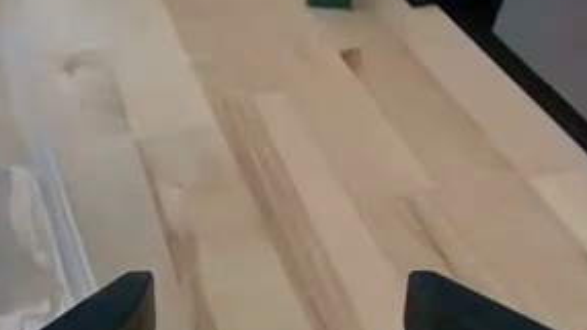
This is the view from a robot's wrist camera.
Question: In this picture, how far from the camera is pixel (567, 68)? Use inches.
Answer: About 80.7 in

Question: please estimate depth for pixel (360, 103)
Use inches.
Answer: About 15.6 in

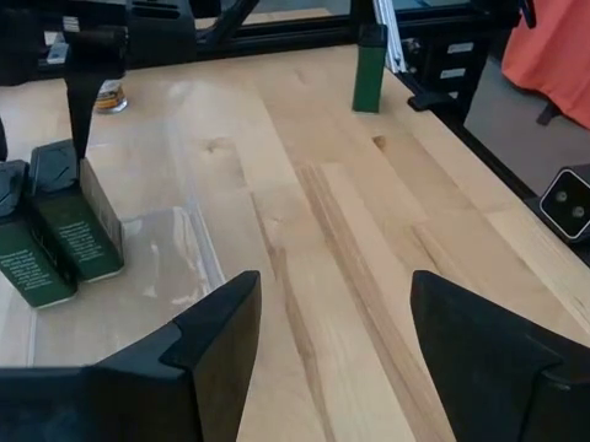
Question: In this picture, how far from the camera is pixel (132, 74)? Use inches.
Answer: About 21.4 in

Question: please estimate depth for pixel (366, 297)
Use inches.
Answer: About 11.1 in

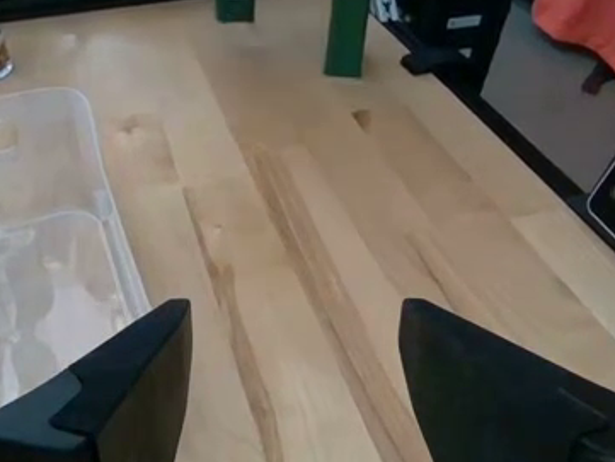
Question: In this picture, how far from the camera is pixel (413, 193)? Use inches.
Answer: About 14.5 in

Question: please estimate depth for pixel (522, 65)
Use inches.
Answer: About 92.5 in

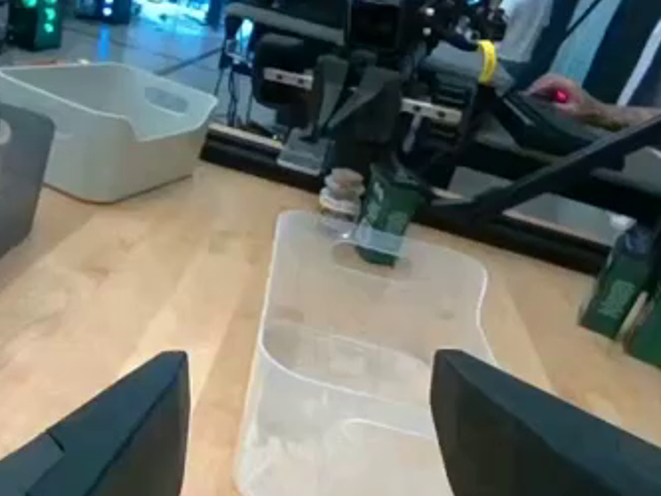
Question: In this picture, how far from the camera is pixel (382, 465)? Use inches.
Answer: About 13.2 in

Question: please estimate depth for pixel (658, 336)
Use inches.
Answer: About 22.6 in

